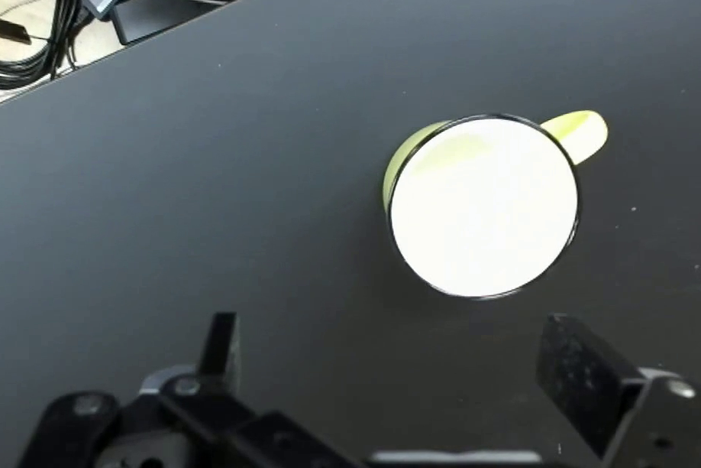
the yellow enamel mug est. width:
10 centimeters
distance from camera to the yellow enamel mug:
29 centimeters
